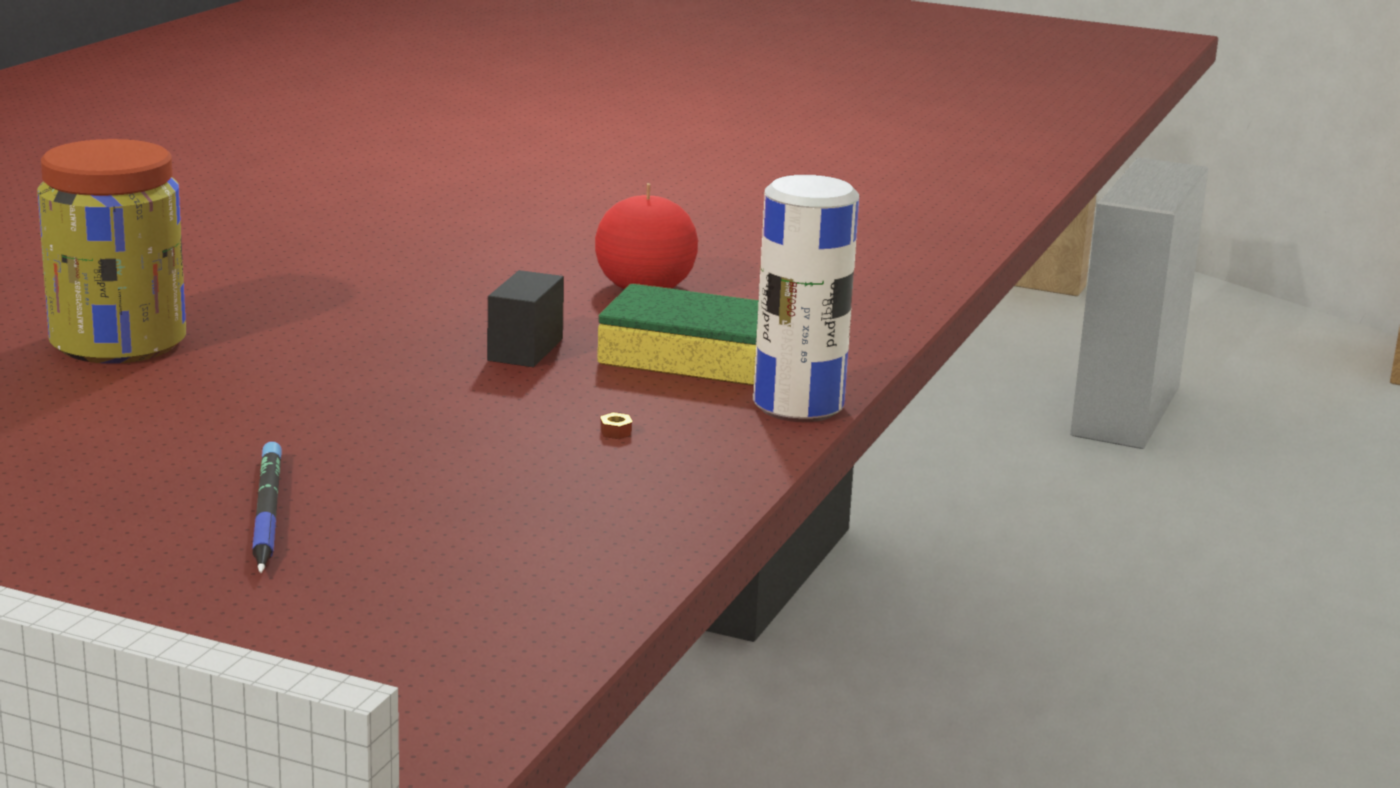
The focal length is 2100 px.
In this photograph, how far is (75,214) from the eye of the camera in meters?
1.21

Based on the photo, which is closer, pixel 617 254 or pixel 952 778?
pixel 617 254

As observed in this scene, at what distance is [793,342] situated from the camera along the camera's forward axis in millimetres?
1185

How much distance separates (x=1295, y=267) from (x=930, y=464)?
1.26 m

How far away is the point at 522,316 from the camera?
49.60 inches

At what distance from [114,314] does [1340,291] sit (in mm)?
3461

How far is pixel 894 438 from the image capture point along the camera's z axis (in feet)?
11.78

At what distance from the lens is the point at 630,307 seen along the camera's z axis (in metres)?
1.28

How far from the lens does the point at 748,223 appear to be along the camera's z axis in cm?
156.7

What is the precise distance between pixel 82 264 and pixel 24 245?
25.4 centimetres

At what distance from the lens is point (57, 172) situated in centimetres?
120.7

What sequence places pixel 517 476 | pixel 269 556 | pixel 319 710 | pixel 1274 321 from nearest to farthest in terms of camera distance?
pixel 319 710, pixel 269 556, pixel 517 476, pixel 1274 321

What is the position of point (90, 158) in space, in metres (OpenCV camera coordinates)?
(-0.356, -0.138, 1.226)

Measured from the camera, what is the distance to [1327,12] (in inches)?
163.69

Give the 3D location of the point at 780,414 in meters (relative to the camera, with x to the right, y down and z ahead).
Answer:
(0.046, 0.012, 1.203)

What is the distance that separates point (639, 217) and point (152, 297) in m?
0.32
